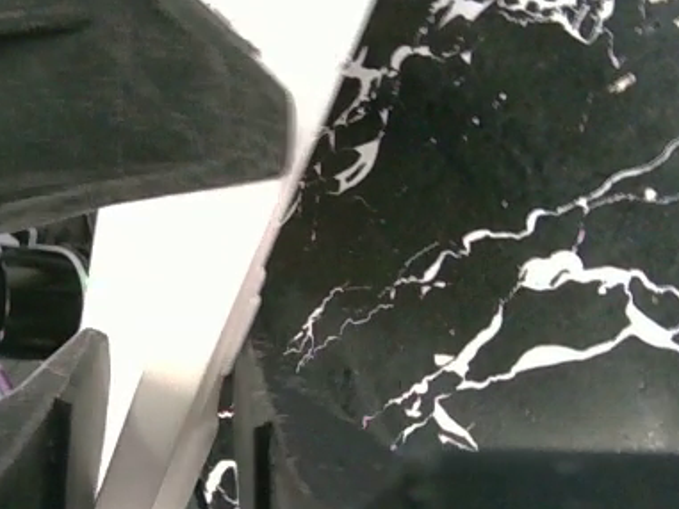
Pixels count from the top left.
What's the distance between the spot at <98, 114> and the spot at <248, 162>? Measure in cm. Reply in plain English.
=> Going straight from the spot at <98, 114> to the spot at <248, 162> covers 2.3 cm.
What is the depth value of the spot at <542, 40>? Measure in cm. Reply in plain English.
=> The photo places the spot at <542, 40> at a depth of 28.0 cm.
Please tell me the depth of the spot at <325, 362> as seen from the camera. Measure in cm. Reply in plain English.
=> The spot at <325, 362> is at a depth of 32.1 cm.
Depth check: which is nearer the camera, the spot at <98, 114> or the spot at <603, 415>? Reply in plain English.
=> Comparing how far the spot at <98, 114> and the spot at <603, 415> are from the camera, the nearer is the spot at <98, 114>.
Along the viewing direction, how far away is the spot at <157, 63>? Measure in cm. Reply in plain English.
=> Seen from the camera, the spot at <157, 63> lies at a depth of 9.4 cm.
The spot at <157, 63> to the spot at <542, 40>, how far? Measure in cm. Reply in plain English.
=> The spot at <157, 63> and the spot at <542, 40> are 21.3 cm apart.
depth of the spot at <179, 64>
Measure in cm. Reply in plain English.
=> The z-distance from the camera to the spot at <179, 64> is 9.5 cm.
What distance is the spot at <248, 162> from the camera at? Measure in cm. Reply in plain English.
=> The spot at <248, 162> sits 10.6 cm from the camera.
